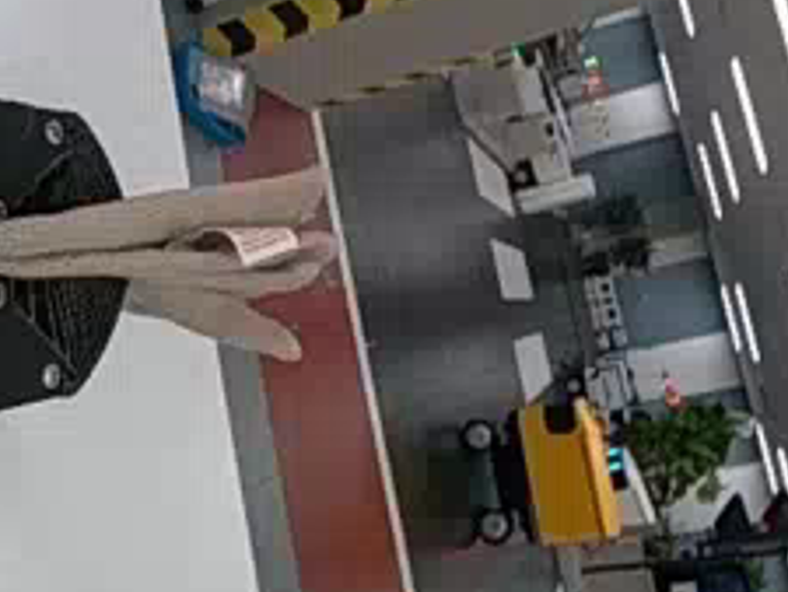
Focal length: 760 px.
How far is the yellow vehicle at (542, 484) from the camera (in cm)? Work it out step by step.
Physical size ≈ 70.1 cm
Endpoints: (531, 409), (552, 544)
Apparent size = √((552 - 531)² + (544 - 409)²) = 137 px
Depth = focal length × physical size / apparent size = 760 × 70.1 / 137 = 388.9 cm
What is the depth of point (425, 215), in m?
4.945
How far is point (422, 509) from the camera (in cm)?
362.4
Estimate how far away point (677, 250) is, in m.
14.046
